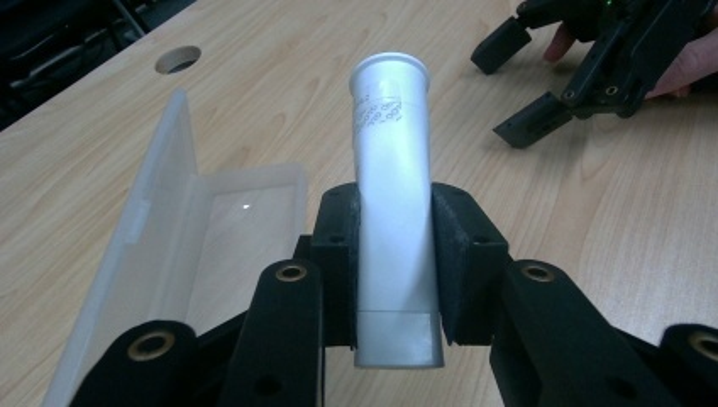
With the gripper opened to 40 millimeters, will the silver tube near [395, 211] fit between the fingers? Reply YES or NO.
YES

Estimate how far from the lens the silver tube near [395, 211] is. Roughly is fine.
96 millimeters

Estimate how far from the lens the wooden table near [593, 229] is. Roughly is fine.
204 millimeters

